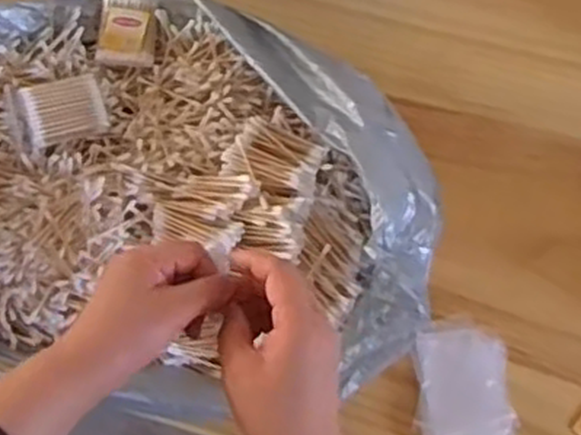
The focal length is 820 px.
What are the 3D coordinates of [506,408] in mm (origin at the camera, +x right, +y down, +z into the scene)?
(178, 160, 728)

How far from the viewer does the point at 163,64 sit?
772 millimetres

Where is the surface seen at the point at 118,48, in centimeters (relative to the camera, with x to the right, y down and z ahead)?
(-16.3, -16.1, 75.9)

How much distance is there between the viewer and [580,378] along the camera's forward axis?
30.31 inches

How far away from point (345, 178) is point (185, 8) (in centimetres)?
23.5

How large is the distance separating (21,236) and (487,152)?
1.489ft

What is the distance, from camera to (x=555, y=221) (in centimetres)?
81.9

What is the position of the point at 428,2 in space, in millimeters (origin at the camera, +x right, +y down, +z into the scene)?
(149, -236, 912)

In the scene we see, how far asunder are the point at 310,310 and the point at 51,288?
269 mm

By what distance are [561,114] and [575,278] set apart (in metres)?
0.167

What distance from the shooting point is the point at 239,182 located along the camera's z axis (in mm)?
678

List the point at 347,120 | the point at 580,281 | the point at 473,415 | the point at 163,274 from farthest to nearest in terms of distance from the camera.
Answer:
the point at 580,281 > the point at 473,415 > the point at 347,120 > the point at 163,274

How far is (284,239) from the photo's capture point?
677 millimetres

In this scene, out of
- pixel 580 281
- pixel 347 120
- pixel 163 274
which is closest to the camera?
pixel 163 274

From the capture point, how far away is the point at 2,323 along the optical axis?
666 mm

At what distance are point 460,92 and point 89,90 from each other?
14.72 inches

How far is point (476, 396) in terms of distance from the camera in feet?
2.377

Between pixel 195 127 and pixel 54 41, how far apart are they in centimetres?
16.5

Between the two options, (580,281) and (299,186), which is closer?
(299,186)

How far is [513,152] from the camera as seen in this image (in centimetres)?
83.2

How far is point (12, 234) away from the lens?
26.55 inches

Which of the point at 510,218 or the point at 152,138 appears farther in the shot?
the point at 510,218

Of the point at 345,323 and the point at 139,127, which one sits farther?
the point at 139,127
